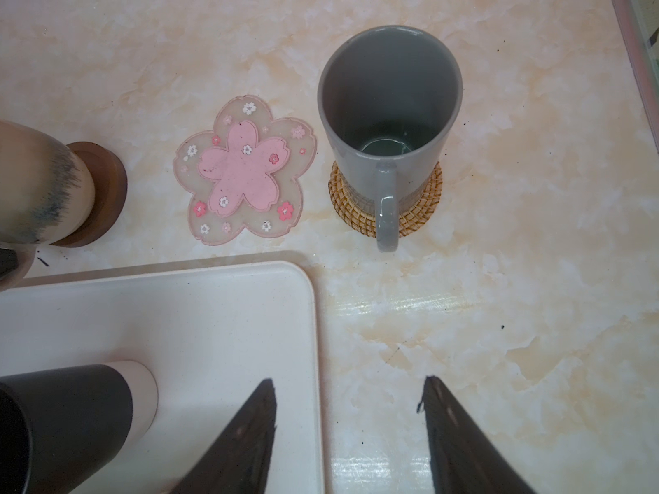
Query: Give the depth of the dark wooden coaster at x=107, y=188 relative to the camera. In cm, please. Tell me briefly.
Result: Somewhere near 30.6 centimeters.
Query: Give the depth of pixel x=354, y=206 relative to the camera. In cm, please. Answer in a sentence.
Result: It's about 26.1 centimeters away.
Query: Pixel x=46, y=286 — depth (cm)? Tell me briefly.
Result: 29.6 centimeters or so.
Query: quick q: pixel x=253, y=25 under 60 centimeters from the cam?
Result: Yes
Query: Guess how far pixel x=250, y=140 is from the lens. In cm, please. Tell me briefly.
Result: Estimated at 29.5 centimeters.
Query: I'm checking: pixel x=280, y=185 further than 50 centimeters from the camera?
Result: No
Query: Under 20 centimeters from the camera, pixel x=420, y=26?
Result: No
